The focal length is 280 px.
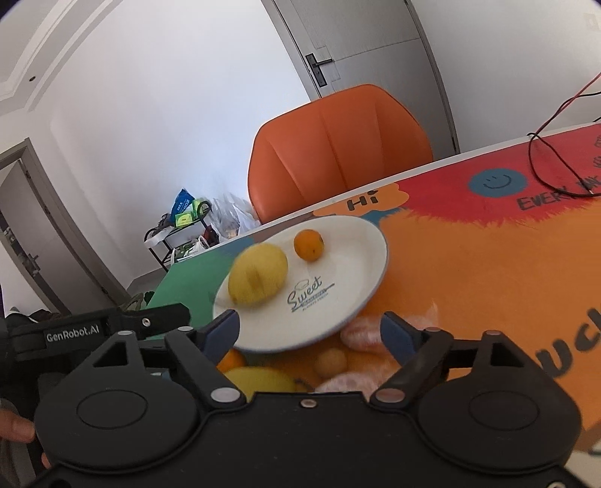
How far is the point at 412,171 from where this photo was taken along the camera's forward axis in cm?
46.1

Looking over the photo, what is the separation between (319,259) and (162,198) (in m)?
2.101

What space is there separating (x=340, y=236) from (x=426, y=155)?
390mm

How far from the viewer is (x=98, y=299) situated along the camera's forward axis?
2342mm

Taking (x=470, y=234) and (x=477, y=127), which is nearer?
(x=470, y=234)

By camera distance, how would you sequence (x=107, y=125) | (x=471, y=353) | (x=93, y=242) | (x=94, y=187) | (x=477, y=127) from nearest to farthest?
1. (x=471, y=353)
2. (x=477, y=127)
3. (x=107, y=125)
4. (x=94, y=187)
5. (x=93, y=242)

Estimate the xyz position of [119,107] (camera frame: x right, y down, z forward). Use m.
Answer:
(-1.451, -1.076, 1.585)

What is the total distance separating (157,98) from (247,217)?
1.125m

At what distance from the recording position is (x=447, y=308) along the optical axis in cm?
22.0

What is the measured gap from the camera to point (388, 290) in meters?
0.269

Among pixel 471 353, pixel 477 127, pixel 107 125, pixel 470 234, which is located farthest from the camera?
pixel 107 125

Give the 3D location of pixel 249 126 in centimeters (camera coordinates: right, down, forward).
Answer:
(-39.1, -80.9, 171.7)

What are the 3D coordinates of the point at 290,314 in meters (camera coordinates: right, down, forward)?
(-0.018, 0.070, 0.290)

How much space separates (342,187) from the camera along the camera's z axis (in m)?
0.733

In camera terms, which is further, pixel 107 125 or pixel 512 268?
pixel 107 125

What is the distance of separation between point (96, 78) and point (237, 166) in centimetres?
147.7

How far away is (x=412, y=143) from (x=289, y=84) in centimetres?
130.2

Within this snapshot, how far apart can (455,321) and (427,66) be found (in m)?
1.854

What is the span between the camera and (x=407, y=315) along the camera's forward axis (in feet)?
0.769

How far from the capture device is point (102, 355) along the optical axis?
6.5 centimetres

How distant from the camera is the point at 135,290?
2.440m

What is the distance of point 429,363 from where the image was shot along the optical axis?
6.9 cm

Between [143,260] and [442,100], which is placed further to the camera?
[143,260]
